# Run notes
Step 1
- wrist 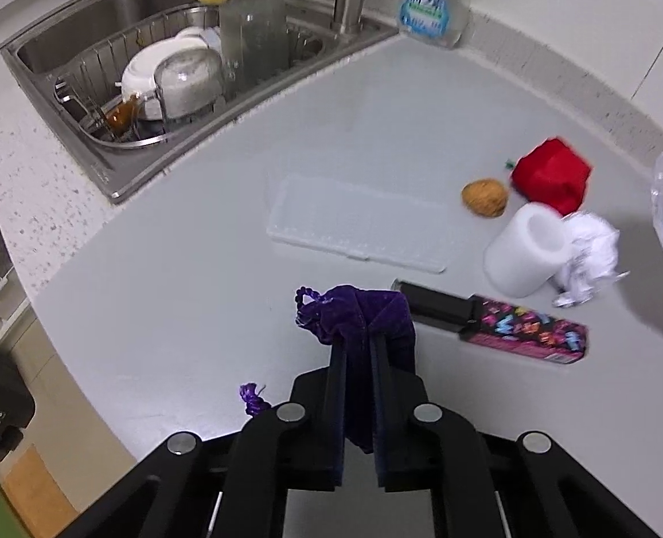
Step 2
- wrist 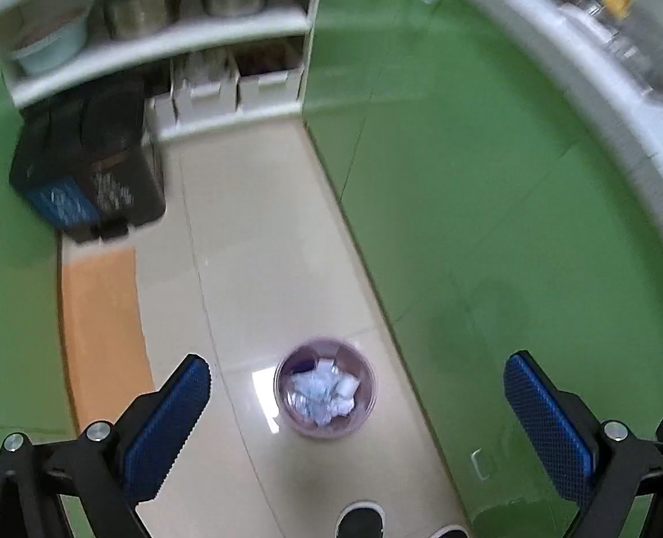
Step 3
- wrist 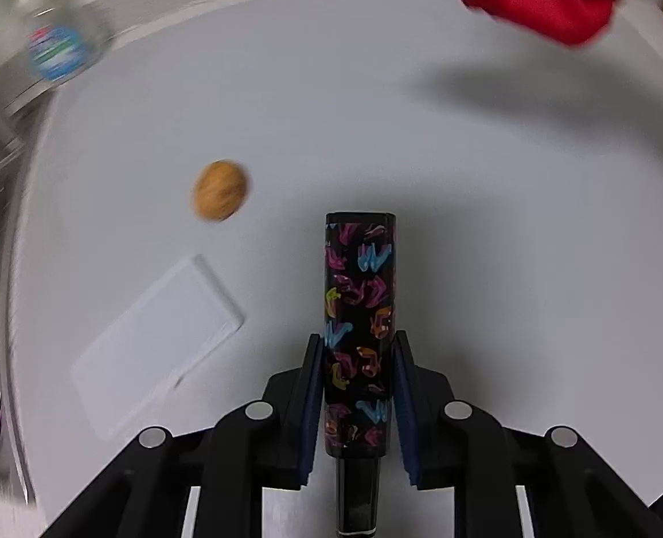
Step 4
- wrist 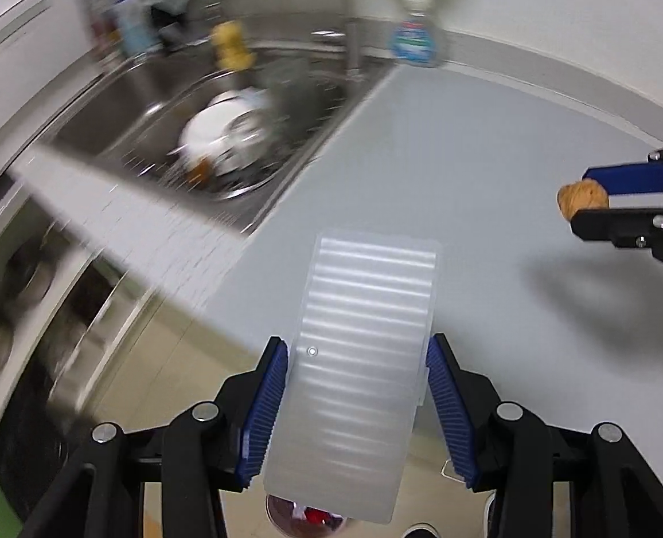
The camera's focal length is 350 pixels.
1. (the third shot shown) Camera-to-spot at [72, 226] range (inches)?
7.8
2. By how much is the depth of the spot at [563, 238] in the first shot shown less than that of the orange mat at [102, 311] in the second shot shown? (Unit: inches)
27.3
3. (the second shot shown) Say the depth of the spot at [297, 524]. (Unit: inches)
28.4
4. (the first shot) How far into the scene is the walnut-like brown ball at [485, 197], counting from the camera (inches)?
9.0
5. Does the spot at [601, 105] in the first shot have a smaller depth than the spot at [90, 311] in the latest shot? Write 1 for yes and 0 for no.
1
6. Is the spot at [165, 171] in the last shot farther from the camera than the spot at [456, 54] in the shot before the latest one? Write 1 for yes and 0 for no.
1
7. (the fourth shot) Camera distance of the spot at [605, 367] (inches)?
8.9
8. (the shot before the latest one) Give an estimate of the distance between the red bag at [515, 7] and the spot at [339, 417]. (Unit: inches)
5.9
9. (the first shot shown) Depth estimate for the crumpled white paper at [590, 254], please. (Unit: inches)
6.9
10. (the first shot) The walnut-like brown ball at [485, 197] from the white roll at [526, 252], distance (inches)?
2.7
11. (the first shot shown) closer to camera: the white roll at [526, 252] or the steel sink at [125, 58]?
white roll
